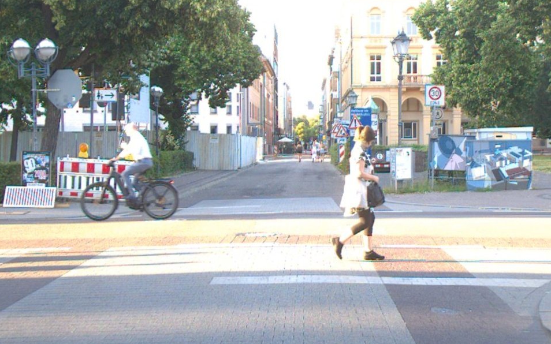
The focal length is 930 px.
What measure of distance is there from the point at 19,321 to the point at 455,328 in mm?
3851

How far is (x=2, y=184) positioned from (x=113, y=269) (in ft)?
39.4

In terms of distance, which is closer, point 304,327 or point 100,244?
point 304,327

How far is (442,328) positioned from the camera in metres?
7.86

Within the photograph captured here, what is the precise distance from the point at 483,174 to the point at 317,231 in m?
12.6

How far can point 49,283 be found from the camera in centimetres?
1078

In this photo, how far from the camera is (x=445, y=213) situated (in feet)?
62.3

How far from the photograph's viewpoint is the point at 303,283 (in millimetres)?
10062

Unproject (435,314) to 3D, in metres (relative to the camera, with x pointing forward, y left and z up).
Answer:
(8.43, -1.45, -1.23)

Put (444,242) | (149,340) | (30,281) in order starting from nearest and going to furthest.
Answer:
(149,340) → (30,281) → (444,242)

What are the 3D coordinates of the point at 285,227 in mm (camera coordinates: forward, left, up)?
(15849, -166, -898)

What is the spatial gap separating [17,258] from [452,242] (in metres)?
6.24

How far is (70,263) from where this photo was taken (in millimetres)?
12336

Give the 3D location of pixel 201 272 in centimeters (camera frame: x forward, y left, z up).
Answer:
(1108, 87, -112)

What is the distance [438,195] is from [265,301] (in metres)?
16.2

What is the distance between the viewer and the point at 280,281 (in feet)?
33.8

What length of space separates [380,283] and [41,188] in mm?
14145

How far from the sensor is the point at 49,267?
12061 mm

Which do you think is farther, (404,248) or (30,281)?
(404,248)

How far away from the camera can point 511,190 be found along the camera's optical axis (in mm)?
25727

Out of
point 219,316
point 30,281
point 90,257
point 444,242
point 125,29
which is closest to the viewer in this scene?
point 219,316

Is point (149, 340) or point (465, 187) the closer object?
point (149, 340)

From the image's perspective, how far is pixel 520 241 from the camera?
14.0 metres
